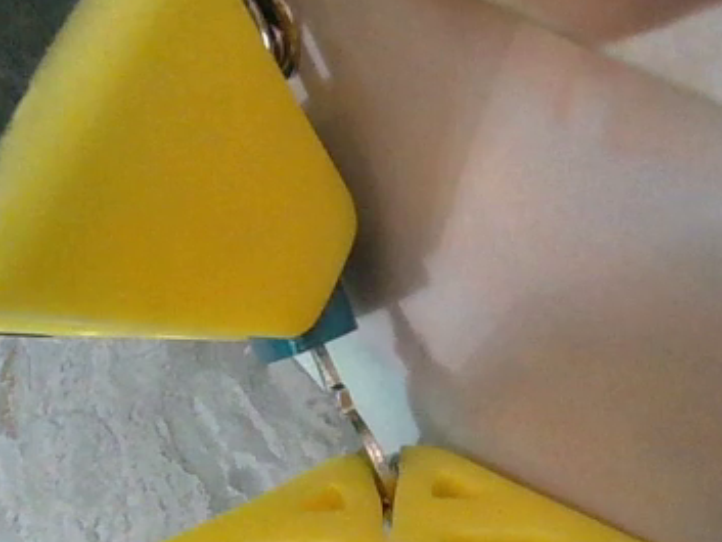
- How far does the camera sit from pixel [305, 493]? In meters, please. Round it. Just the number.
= 0.08
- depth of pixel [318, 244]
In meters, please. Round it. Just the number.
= 0.08
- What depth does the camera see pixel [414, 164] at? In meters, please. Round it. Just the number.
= 0.08
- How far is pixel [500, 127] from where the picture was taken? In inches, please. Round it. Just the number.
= 3
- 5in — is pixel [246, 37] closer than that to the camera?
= yes
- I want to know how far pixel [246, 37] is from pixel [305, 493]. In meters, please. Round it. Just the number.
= 0.05
